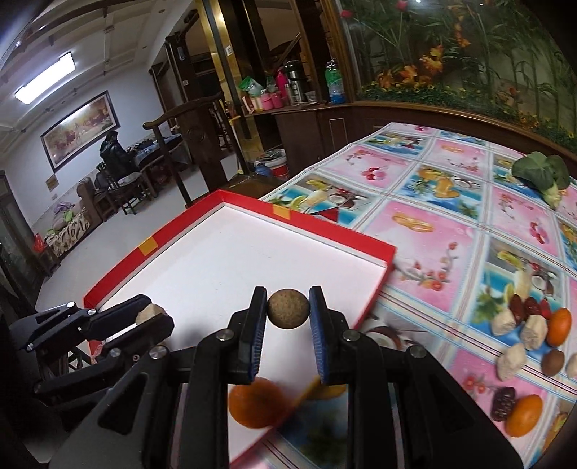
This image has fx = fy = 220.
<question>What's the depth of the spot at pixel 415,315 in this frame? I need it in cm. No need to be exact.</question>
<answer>Estimated at 15 centimetres.</answer>
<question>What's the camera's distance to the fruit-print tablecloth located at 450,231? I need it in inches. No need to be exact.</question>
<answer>About 8 inches.</answer>
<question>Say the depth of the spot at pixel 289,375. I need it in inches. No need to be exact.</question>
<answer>Close to 5 inches.</answer>
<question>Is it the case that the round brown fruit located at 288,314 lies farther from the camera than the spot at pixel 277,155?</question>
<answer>No</answer>
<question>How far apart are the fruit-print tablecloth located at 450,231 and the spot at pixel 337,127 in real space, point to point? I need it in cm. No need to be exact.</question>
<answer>I get 130 centimetres.</answer>
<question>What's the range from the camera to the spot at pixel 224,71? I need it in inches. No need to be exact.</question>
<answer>Maybe 64 inches.</answer>
